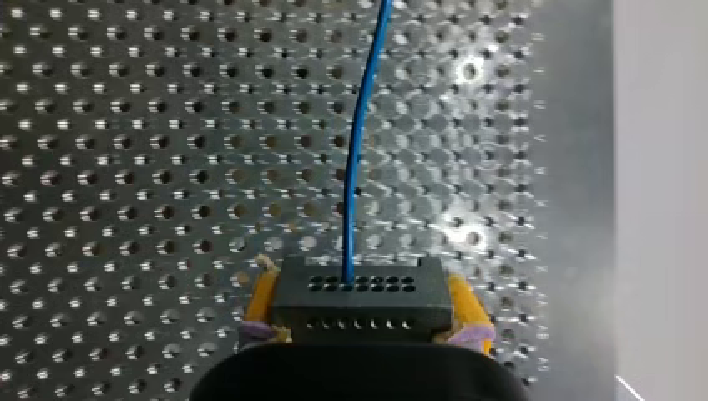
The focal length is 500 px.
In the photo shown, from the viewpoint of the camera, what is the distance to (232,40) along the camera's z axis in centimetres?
28.7

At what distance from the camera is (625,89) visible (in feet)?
1.032

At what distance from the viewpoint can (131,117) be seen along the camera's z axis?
0.929 ft

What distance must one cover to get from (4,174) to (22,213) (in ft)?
0.075

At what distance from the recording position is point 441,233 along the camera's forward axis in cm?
30.4

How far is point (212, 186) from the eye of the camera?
0.290 meters

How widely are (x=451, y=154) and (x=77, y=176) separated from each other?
0.214 meters

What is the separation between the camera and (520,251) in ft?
1.019

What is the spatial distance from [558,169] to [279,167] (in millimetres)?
170

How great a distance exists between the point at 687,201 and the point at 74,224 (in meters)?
0.372

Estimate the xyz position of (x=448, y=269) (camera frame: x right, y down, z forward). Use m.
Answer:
(0.056, 0.034, 0.307)

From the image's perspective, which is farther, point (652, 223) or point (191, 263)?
point (652, 223)

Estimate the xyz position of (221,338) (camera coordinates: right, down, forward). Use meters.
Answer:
(-0.079, 0.072, 0.293)

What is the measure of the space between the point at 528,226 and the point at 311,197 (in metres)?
0.134

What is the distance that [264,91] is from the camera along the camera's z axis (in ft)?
0.952

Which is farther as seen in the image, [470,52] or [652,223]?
[652,223]

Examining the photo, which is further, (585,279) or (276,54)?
(585,279)

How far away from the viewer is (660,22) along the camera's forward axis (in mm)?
314

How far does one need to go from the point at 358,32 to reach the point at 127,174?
155mm

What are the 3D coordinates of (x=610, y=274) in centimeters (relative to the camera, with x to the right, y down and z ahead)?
(15.9, 3.8, 31.5)

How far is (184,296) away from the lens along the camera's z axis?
29.2 cm
